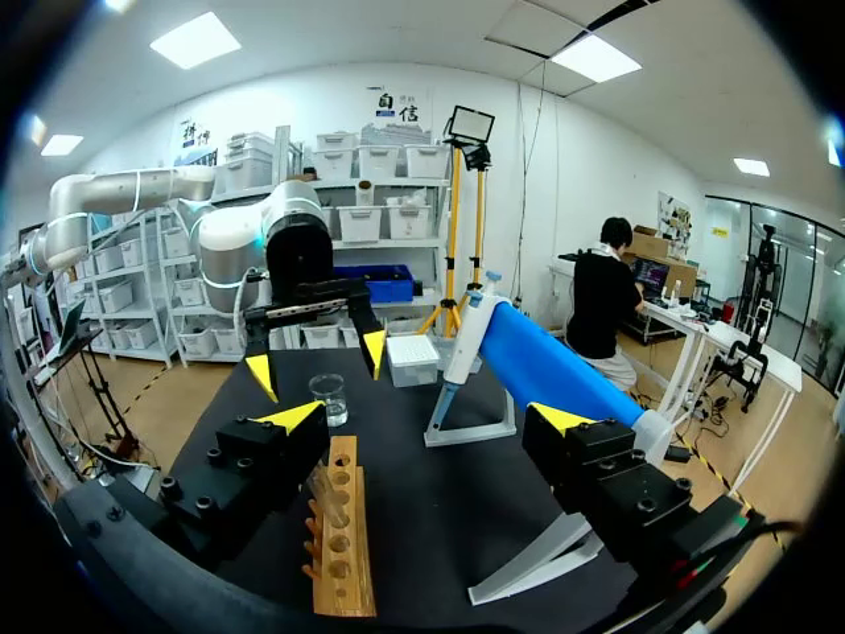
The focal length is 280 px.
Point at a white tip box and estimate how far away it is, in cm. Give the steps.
Location: (412, 357)
Edges: (389, 362), (438, 356)
Size in the image = sqrt((438 - 389)**2 + (362 - 356)**2) = 49 px
Physical size ~ 11.0 cm
Depth = focal length * physical size / size in the image = 280 * 11.0 / 49 = 62.9 cm
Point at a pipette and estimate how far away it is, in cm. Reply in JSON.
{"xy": [470, 337], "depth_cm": 32.2}
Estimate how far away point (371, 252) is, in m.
2.343
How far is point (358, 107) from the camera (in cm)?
188.1
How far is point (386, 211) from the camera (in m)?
1.767
